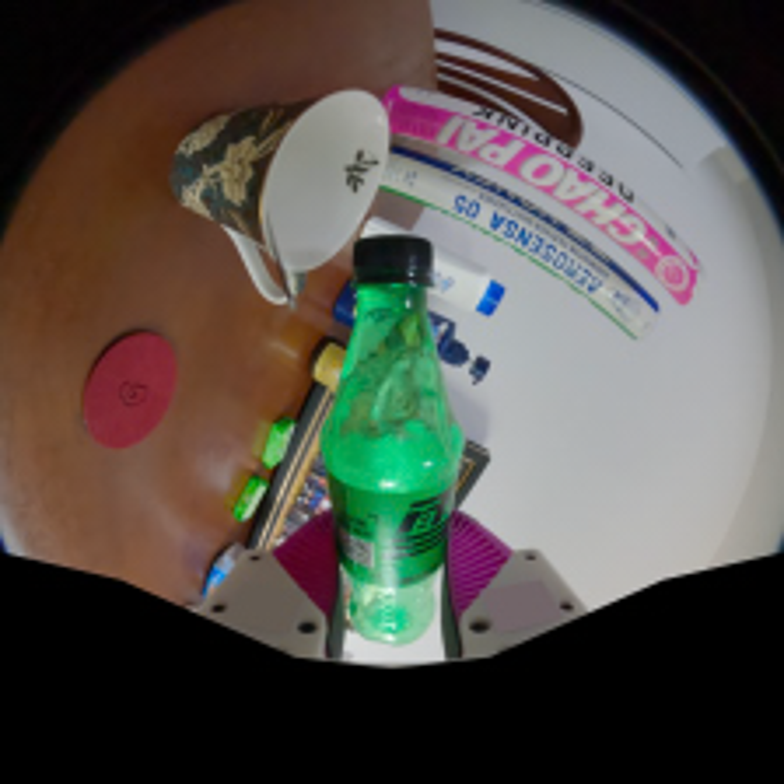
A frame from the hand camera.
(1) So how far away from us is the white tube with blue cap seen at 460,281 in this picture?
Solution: Approximately 371 millimetres
